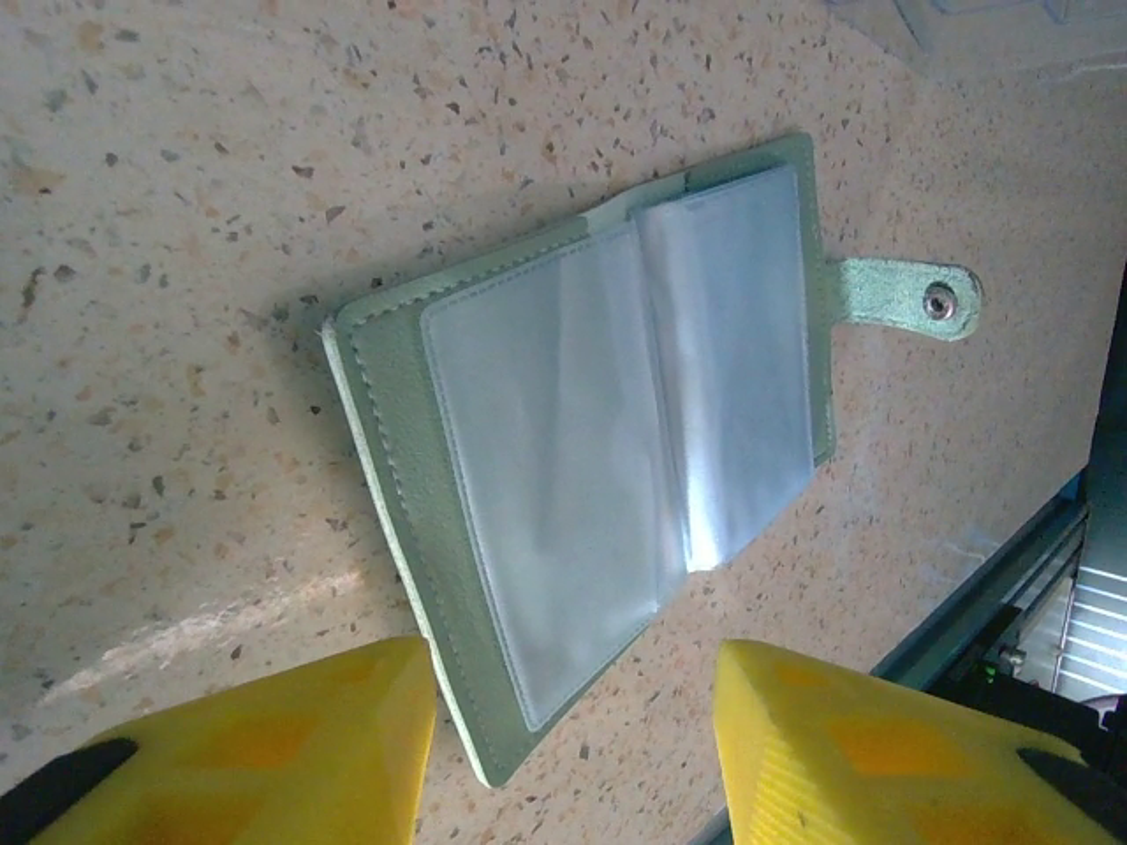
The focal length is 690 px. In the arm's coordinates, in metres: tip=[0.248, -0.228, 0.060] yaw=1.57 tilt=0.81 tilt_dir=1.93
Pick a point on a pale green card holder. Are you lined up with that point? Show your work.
Pale green card holder: at (374, 342)
Spot straight below the gripper: (412, 578)
Gap right in the picture: about -0.005 m
Gap up in the picture: about 0.043 m
Picture right, in the arm's axes = (cos(yaw), sin(yaw)) = (cos(1.57), sin(1.57)) = (0.001, 1.000)
Picture up, in the arm's axes = (-sin(yaw), cos(yaw)) = (-1.000, 0.001)
Move = gap right * picture right + gap up * picture up = -0.005 * (0.001, 1.000) + 0.043 * (-1.000, 0.001) = (-0.043, -0.005) m
New position = tip + move = (0.248, -0.228) + (-0.043, -0.005) = (0.205, -0.233) m
Distance to move = sqrt((-0.043)^2 + (-0.005)^2) = 0.043 m
Lined up (within 0.02 m)? 0.043 >= 0.02, so no
